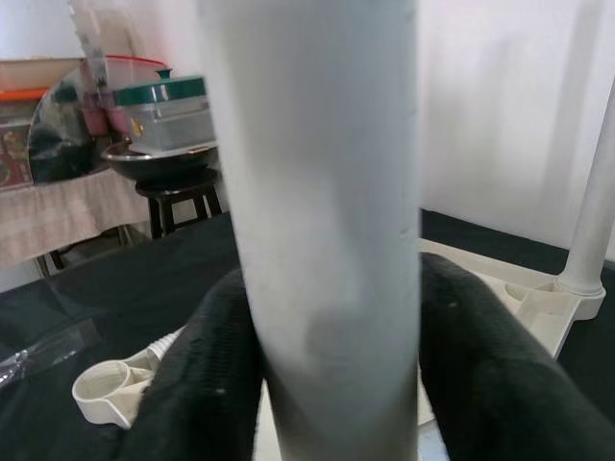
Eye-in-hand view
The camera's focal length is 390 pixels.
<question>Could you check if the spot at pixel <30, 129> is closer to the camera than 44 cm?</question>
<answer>No.</answer>
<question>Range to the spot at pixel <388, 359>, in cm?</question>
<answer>6.5</answer>
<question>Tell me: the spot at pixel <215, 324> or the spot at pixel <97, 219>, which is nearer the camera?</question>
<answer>spot at pixel <215, 324></answer>
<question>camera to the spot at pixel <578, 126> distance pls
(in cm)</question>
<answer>58.8</answer>
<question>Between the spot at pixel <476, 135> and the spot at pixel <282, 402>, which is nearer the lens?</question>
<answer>spot at pixel <282, 402></answer>
